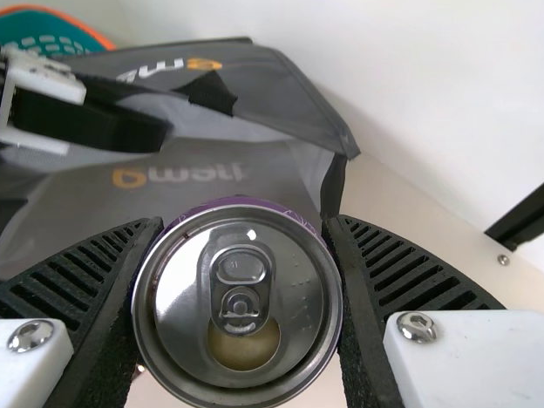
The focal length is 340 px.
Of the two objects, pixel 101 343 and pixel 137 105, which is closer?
pixel 101 343

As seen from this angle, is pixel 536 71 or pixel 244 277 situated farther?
pixel 536 71

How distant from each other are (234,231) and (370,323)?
41 millimetres

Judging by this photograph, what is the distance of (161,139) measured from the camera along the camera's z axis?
244 mm

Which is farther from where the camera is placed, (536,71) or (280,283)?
(536,71)

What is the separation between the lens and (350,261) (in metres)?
0.09

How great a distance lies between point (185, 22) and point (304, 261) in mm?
668

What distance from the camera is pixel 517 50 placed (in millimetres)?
294

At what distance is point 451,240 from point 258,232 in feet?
1.40

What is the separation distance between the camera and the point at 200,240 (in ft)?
0.30

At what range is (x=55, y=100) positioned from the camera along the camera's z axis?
188mm

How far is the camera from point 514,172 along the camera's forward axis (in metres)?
0.36

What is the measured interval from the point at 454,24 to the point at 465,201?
219 millimetres

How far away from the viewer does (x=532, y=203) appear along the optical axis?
1.227 feet

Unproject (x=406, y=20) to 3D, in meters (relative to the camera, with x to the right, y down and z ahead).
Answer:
(0.137, -0.186, 0.345)

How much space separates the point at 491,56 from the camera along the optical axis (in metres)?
0.31

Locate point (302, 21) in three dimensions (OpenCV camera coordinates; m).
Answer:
(0.039, -0.236, 0.441)
